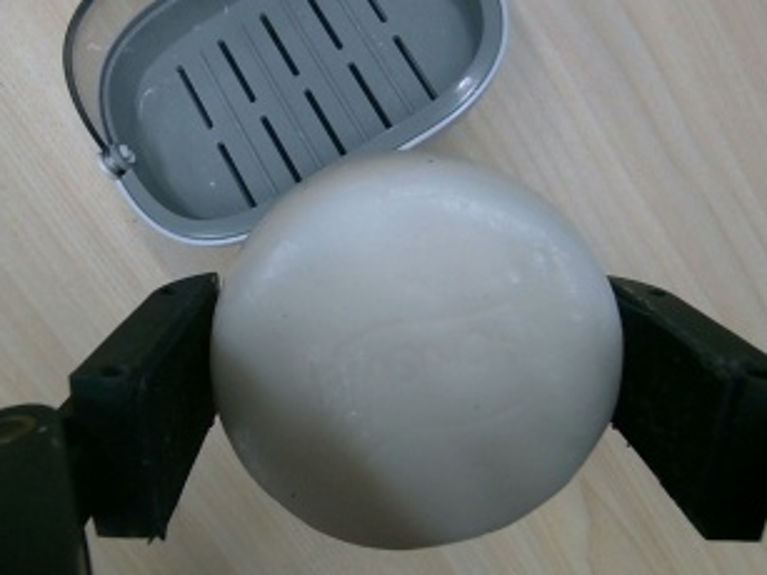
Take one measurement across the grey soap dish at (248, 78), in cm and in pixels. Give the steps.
Actual span: about 14.1 cm
Edges: (78, 108), (463, 108)
Apparent span = 463 - 78 = 385 px
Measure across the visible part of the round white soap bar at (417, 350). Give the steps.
Actual span: about 5.8 cm
Edges: (213, 350), (620, 350)
Apparent span = 620 - 213 = 407 px
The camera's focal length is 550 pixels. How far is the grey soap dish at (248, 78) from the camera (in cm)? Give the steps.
Depth = focal length * actual span / apparent span = 550 * 14.1 / 385 = 20.1 cm
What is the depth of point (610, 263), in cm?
22.1
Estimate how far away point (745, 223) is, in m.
0.219
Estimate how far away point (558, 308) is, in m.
0.071
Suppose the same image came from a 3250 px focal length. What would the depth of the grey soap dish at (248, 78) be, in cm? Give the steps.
Depth = focal length * actual span / apparent span = 3250 * 14.1 / 385 = 119.0 cm
